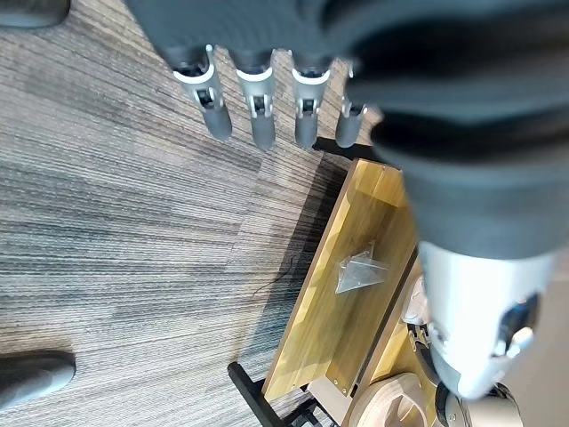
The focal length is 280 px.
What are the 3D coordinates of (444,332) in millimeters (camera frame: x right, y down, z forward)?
(72, 48, 131)

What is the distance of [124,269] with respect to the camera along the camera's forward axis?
1.361 feet

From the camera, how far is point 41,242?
33.9cm

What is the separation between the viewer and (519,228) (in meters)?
0.077

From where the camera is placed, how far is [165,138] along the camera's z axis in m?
0.387

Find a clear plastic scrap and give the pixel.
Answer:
[360, 271]

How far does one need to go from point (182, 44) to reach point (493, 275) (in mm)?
119

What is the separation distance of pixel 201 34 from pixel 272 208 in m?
0.493

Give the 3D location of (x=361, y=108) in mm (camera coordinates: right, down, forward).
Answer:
(33, -56, 130)

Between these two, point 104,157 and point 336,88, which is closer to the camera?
point 104,157

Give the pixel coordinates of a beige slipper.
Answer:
(400, 410)

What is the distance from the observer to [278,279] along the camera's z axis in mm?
657

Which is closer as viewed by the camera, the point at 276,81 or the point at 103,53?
the point at 103,53

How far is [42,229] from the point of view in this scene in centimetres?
33.6

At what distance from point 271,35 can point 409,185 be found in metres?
0.055

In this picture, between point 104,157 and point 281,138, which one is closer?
point 104,157

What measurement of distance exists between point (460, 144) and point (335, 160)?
596 millimetres

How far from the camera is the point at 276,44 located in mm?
69

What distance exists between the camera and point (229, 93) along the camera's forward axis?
1.404 feet
